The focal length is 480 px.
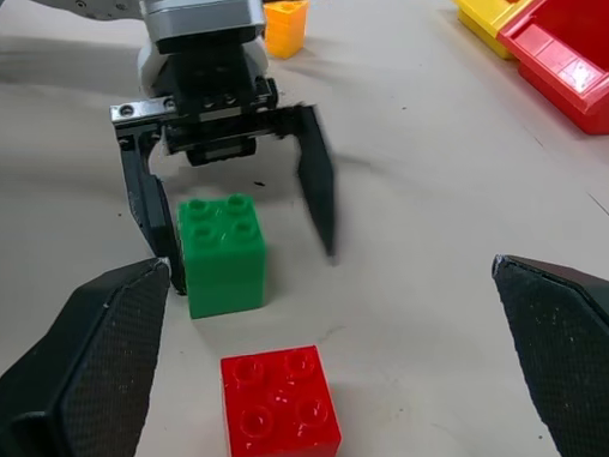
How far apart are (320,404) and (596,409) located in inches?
3.30

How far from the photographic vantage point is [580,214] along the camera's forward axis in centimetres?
27.6

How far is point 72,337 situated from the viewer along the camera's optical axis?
0.065 metres

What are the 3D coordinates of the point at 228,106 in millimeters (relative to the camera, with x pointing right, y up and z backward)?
(-34, 55, -209)

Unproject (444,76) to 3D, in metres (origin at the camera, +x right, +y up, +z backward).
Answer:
(0.111, 0.121, -0.378)

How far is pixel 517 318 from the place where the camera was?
95mm

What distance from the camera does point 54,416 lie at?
56mm

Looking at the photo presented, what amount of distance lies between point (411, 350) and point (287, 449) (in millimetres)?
80

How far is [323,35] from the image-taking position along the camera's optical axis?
15.79 inches

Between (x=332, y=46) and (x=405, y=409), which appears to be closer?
(x=405, y=409)

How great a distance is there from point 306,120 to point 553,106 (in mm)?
241

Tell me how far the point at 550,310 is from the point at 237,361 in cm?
9.3

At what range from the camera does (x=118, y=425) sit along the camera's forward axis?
0.234 feet

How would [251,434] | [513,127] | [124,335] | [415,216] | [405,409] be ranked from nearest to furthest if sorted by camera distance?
[124,335] < [251,434] < [405,409] < [415,216] < [513,127]

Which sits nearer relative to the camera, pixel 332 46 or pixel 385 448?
pixel 385 448

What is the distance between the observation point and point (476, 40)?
1.438ft

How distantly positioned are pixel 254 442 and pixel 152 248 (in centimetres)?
9.9

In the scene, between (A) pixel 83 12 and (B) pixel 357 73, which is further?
(B) pixel 357 73

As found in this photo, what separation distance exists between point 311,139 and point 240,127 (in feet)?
0.115

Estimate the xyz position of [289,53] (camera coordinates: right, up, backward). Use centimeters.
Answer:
(-1.2, 13.5, -36.1)

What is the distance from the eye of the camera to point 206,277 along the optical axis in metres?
0.184

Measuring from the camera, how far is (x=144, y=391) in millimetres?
84

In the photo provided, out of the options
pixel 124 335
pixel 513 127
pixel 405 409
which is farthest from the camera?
pixel 513 127
